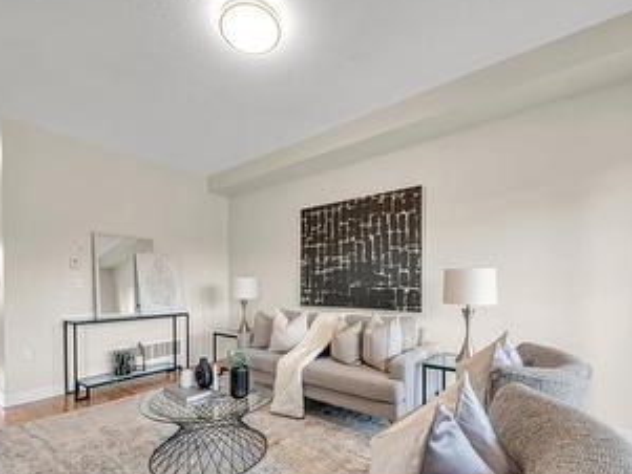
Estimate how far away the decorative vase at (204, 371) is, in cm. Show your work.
Opposite edges: (204, 356), (203, 389)
Actual size ≈ 23.5 cm
Apparent size = sqrt((204 - 203)^2 + (389 - 356)^2) = 33 px
Focal length ≈ 360 px
Distance = focal length * actual size / apparent size = 360 * 23.5 / 33 = 256.4 cm
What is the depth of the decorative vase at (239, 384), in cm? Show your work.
Opposite edges: (239, 366), (239, 398)
Actual size ≈ 23.0 cm
Apparent size = 398 - 366 = 32 px
Distance = focal length * actual size / apparent size = 360 * 23.0 / 32 = 258.8 cm
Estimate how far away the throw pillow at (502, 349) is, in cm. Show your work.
Opposite edges: (504, 331), (502, 367)
Actual size ≈ 15.8 cm
Apparent size = sqrt((504 - 502)^2 + (367 - 331)^2) = 36 px
Distance = focal length * actual size / apparent size = 360 * 15.8 / 36 = 158.0 cm
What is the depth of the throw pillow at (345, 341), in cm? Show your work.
Opposite edges: (352, 323), (352, 365)
Actual size ≈ 36.9 cm
Apparent size = 365 - 323 = 42 px
Distance = focal length * actual size / apparent size = 360 * 36.9 / 42 = 316.3 cm
